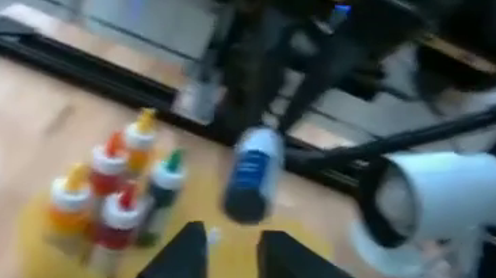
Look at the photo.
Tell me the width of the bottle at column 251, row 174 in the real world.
1.7 cm

